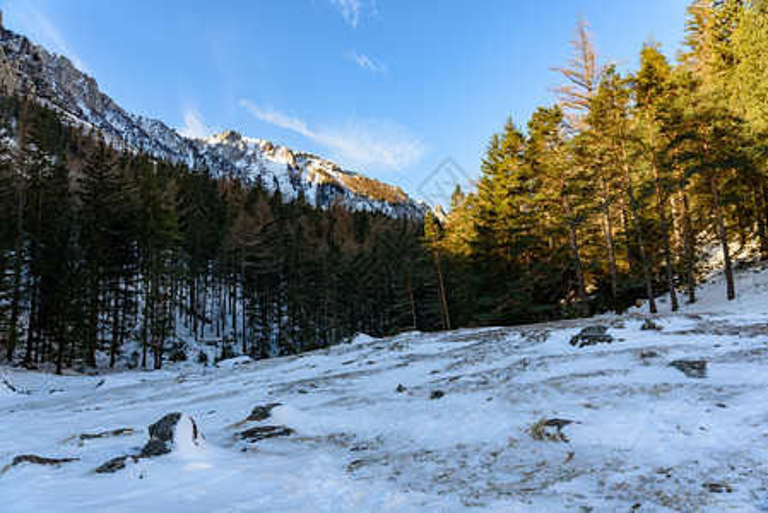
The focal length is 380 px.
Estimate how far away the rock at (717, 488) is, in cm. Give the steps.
Edge pixels: (703, 488), (731, 488)
Physical size ≈ 26.2 cm
Size in pixels = 731 - 703 = 28 px
Depth = focal length × physical size / size in pixels = 380 × 26.2 / 28 = 355.6 cm
